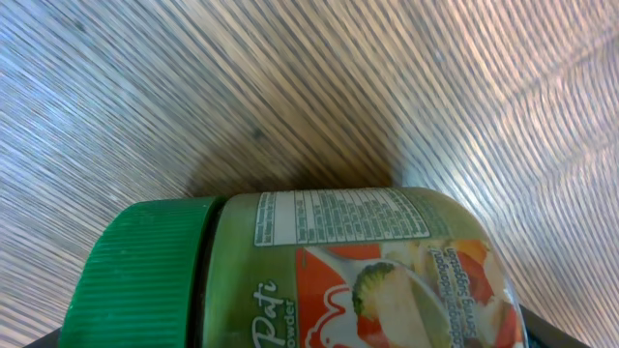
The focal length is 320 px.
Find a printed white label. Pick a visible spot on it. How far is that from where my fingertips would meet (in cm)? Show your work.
Where the fingertips would meet: at (306, 285), depth: about 9.5 cm
Printed white label: at (316, 217), depth: about 7.3 cm
Forward = object depth - fingertip depth = 7.3 - 9.5 = -2.2 cm
Right of the fingertips: about 0.3 cm
Down from the fingertips: about -2.4 cm
Straight-line distance = sqrt(forward^2 + right^2 + down^2) = sqrt((-2.2)^2 + 0.3^2 + (-2.4)^2) = 3.3 cm
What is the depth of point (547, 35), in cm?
9.1
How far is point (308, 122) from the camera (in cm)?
9.7
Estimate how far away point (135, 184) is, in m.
0.100
